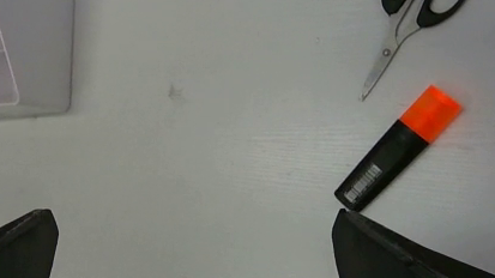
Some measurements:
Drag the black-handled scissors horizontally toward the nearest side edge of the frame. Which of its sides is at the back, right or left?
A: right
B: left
B: left
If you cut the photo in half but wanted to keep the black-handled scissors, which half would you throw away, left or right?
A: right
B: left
B: left
